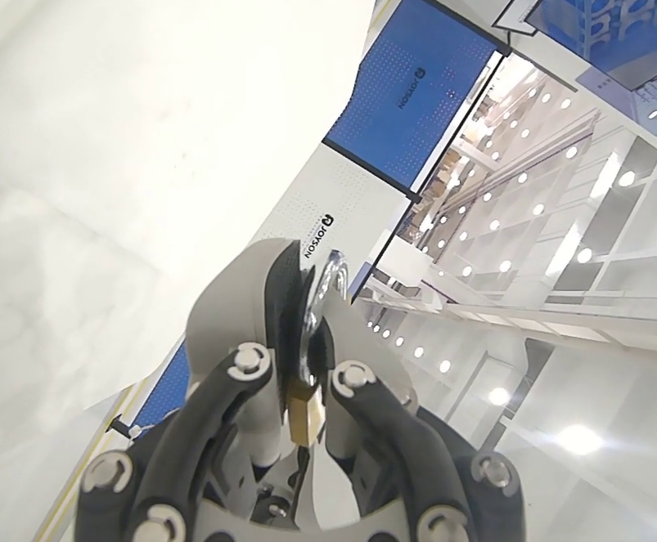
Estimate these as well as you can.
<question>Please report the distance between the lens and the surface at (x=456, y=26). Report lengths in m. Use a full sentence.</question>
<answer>The distance from the camera to the surface at (x=456, y=26) is 3.26 m.</answer>
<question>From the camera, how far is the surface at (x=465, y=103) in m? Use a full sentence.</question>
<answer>From the lens, the surface at (x=465, y=103) is about 3.26 m away.</answer>
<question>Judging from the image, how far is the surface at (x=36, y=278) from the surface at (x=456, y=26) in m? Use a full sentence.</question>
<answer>The vector from the surface at (x=36, y=278) to the surface at (x=456, y=26) has a length of 3.87 m.</answer>
